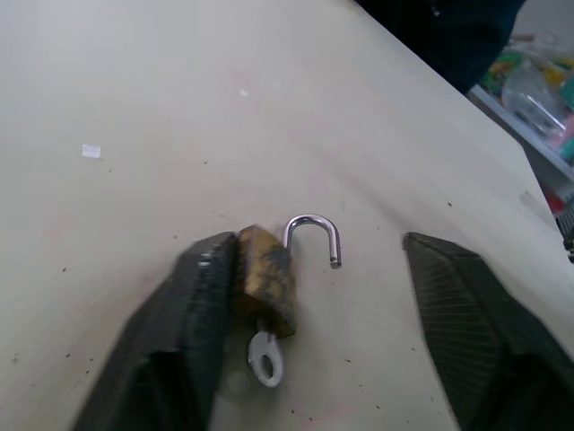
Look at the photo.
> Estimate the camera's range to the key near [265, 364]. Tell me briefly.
Around 3 in.
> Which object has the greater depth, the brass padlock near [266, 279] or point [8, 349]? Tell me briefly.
The brass padlock near [266, 279] is the more distant one.
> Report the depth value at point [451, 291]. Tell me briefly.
It's roughly 3 in from the lens.
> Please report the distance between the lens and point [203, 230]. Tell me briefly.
Somewhere near 4 in.
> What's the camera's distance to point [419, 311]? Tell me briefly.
Somewhere near 4 in.
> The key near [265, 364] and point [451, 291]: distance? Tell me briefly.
Somewhere around 2 in.
